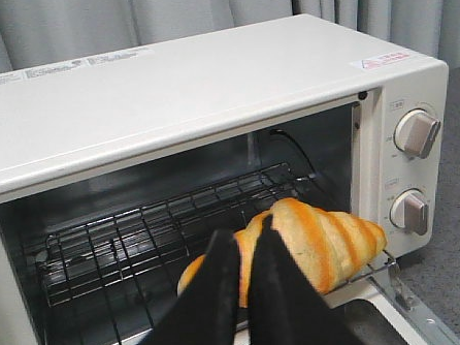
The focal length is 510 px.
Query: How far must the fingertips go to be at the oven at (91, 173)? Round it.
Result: About 20 centimetres
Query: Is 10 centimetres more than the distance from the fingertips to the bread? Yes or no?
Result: No
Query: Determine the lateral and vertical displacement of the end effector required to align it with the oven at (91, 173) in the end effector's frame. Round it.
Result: Left by 9 centimetres, then down by 6 centimetres
